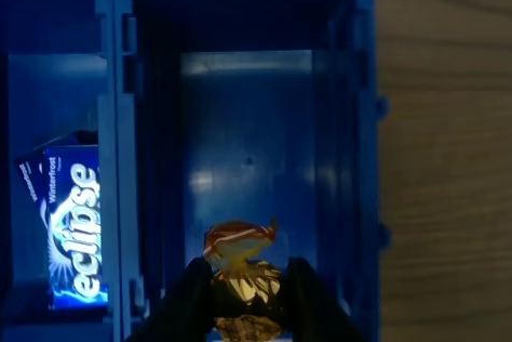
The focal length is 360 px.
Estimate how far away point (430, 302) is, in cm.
22.0
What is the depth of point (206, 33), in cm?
18.2
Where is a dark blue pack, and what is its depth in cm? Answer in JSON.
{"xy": [71, 161], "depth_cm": 16.4}
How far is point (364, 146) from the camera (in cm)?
13.5
